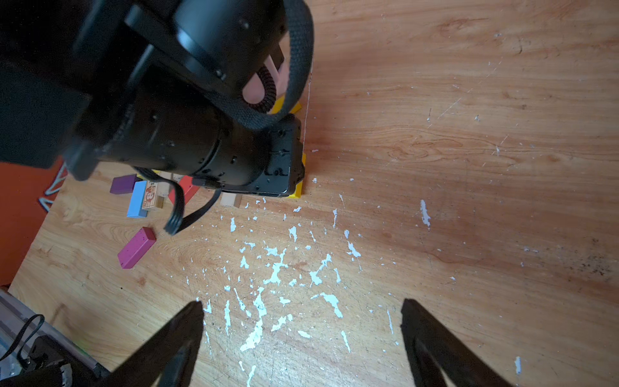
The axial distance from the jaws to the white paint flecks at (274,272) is 14.5 cm.
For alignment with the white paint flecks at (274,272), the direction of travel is left.
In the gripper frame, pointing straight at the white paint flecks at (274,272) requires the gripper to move down.
